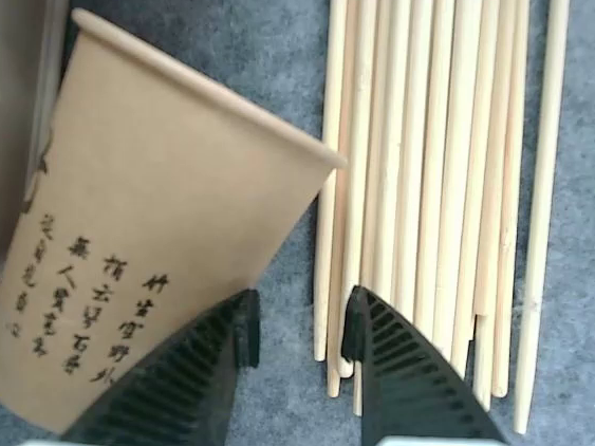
Input: Tell me the distance from the viewpoint to the surface at [215, 71].
Output: 0.160 metres.
Input: The surface at [26, 305] is how far from the camera?
Output: 0.105 metres.
Input: Pick the farther one: the surface at [77, 193] or the surface at [391, 225].
Output: The surface at [391, 225].
Input: Which sits in front relative to the camera, the surface at [470, 371] or the surface at [253, 277]?
Output: The surface at [253, 277].
Input: How distant is the surface at [391, 225] from the surface at [517, 410]?
Output: 0.077 metres.
Input: Find the distance between the surface at [517, 410] and the camera.
Output: 0.164 metres.
Input: what is distance between the surface at [215, 71] and the surface at [77, 193]
Output: 0.080 metres.
